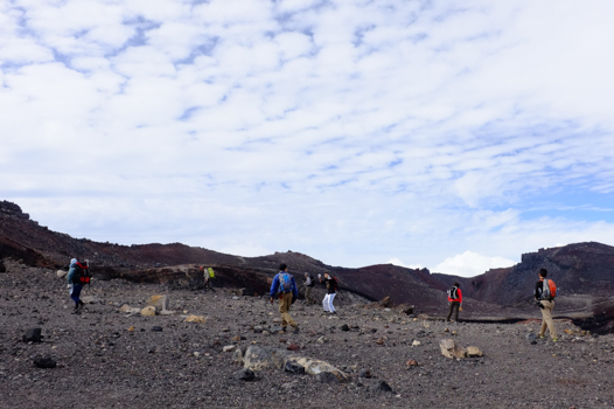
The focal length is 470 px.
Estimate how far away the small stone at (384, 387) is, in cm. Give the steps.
Edges: (374, 386), (393, 390)
Actual size ≈ 32.9 cm
Size in pixels = √((393 − 374)² + (390 − 386)²) = 19 px
Depth = focal length × actual size ÷ size in pixels = 470 × 32.9 ÷ 19 = 813.8 cm
